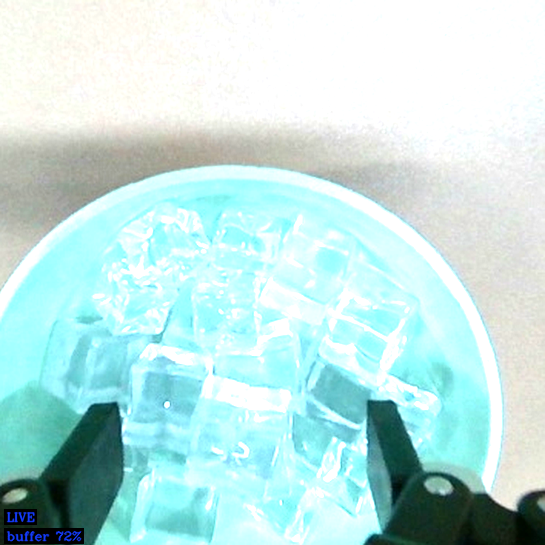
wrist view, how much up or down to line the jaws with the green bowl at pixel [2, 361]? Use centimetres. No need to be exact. up 2
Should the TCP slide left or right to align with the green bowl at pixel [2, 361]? left
